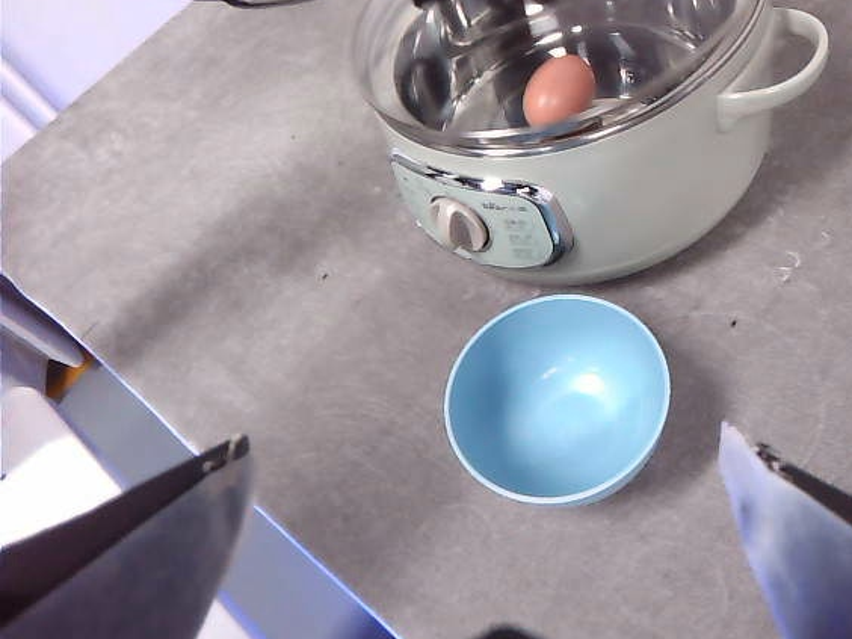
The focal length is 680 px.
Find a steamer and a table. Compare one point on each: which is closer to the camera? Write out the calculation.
Steamer: at (605, 174), depth ≈ 35.3 cm
Table: at (274, 265), depth ≈ 54.9 cm
Depths: 35.3 < 54.9
Closer to the camera: steamer
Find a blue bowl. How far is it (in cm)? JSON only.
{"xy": [558, 398], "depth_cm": 40.4}
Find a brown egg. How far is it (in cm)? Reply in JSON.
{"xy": [558, 89], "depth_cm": 43.7}
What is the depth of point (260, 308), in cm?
52.8
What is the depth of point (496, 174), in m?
0.36
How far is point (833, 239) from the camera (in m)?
0.42
